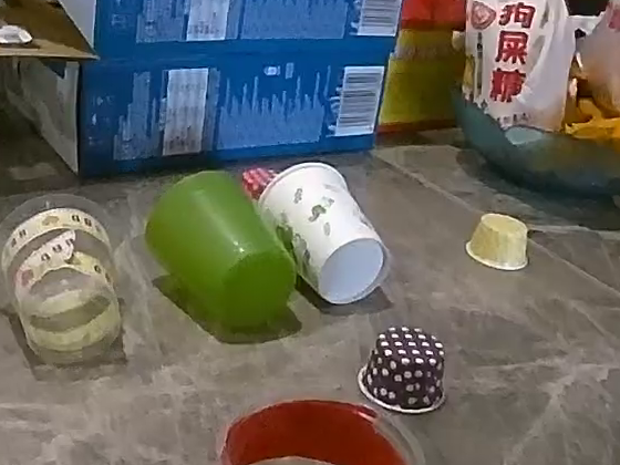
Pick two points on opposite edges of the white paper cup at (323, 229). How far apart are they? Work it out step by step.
Physical size ~ 9.9 cm
Opposite edges: (287, 168), (363, 297)
Size in pixels = sqrt((363 - 287)**2 + (297 - 168)**2) = 150 px
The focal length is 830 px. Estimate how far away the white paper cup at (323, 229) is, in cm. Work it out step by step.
Depth = focal length * physical size / size in pixels = 830 * 9.9 / 150 = 54.8 cm
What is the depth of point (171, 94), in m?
0.658
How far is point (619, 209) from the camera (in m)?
0.752
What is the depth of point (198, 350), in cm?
46.7
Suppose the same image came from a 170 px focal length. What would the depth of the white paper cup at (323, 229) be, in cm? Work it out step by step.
Depth = focal length * physical size / size in pixels = 170 * 9.9 / 150 = 11.2 cm
